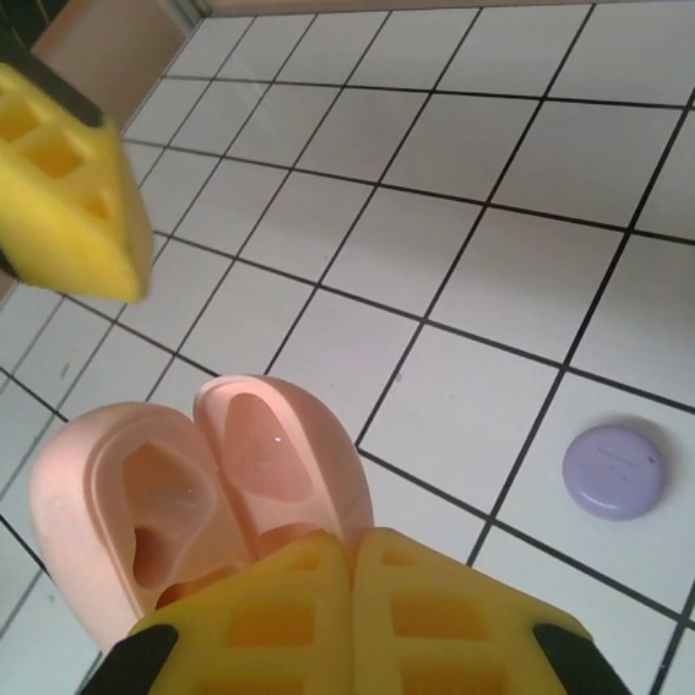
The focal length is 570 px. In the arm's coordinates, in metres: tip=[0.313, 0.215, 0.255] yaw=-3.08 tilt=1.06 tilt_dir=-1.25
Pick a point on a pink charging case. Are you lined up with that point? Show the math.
Pink charging case: pixel (188, 500)
Where the gripper would land if it went straight down: (556, 647)
Offset right in the picture ≈ -0.020 m
Offset up in the picture ≈ 0.008 m
Picture right, in the arm's axes = (cos(yaw), sin(yaw)) = (cos(-3.08), sin(-3.08)) = (-0.998, -0.062)
Picture up, in the arm's axes = (-sin(yaw), cos(yaw)) = (0.062, -0.998)
Move = offset right · picture right + offset up · picture up = -0.020 · (-0.998, -0.062) + 0.008 · (0.062, -0.998) = (0.020, -0.007) m
Goal = tip + move = (0.313, 0.215) + (0.020, -0.007) = (0.333, 0.208) m
Length of the move = √(0.020² + (-0.007)²) = 0.021 m
Lined up (within 0.02 m)? 0.021 ≥ 0.02, so no
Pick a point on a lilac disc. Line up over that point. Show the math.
Lilac disc: pixel (613, 471)
Where the gripper would land if it went straight down: (556, 647)
Offset right in the picture ≈ 0.045 m
Offset up in the picture ≈ 0.077 m
Picture right, in the arm's axes = (cos(yaw), sin(yaw)) = (cos(-3.08), sin(-3.08)) = (-0.998, -0.062)
Picture up, in the arm's axes = (-sin(yaw), cos(yaw)) = (0.062, -0.998)
Move = offset right · picture right + offset up · picture up = 0.045 · (-0.998, -0.062) + 0.077 · (0.062, -0.998) = (-0.040, -0.080) m
Goal = tip + move = (0.313, 0.215) + (-0.040, -0.080) = (0.273, 0.135) m
Length of the move = √((-0.040)² + (-0.080)²) = 0.089 m
Lined up to begin with (within 0.02 m)? 0.089 ≥ 0.02, so no
